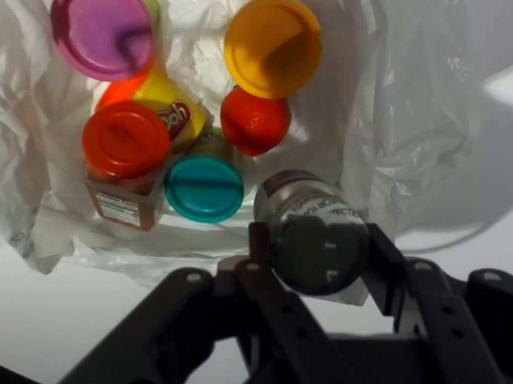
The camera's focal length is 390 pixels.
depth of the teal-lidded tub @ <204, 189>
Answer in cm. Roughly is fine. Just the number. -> 24
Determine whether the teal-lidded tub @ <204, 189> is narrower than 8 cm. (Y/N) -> Y
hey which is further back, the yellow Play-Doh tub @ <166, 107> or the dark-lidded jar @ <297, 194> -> yellow Play-Doh tub
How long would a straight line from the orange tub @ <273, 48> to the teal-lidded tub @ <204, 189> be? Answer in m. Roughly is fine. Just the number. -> 0.09
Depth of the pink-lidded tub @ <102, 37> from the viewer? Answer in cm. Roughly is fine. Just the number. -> 20
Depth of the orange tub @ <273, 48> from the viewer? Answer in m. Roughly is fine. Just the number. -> 0.20
